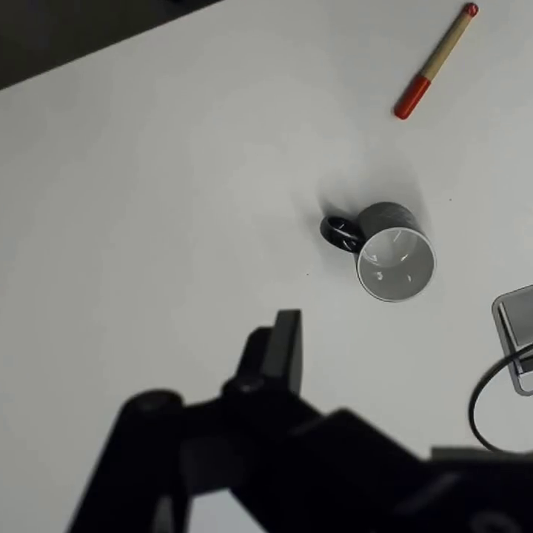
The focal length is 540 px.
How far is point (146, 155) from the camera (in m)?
0.605
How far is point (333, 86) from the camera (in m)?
0.584
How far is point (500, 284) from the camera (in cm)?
67.4
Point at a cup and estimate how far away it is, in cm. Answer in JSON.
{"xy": [397, 246], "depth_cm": 64.9}
